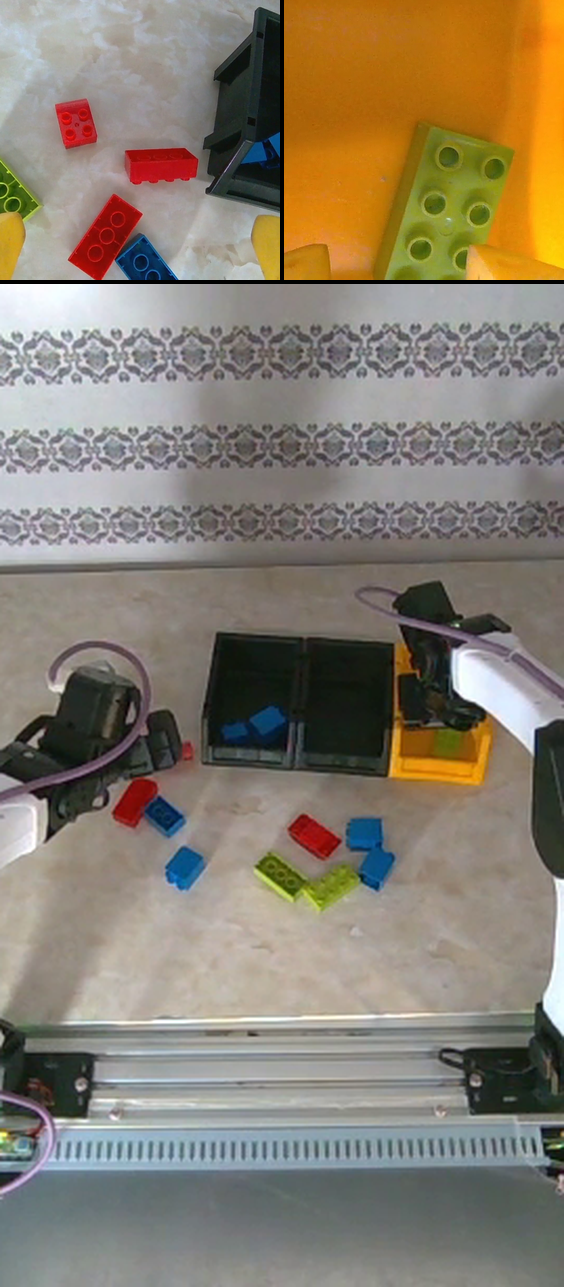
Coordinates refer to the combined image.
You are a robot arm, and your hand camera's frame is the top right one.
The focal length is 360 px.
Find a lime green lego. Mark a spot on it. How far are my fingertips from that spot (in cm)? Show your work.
Where the fingertips would meet: pixel (398, 262), depth ≈ 9.3 cm
Lime green lego: pixel (446, 214), depth ≈ 12.0 cm
Ahead = object depth - fingertip depth = 12.0 - 9.3 = 2.7 cm
Right of the fingertips ≈ 1.6 cm
Down from the fingertips ≈ -0.6 cm
Distance = √(ahead² + right² + down²) = √(2.7² + 1.6² + (-0.6)²) = 3.2 cm
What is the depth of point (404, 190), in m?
0.126
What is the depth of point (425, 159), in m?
0.117
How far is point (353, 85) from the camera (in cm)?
13.1
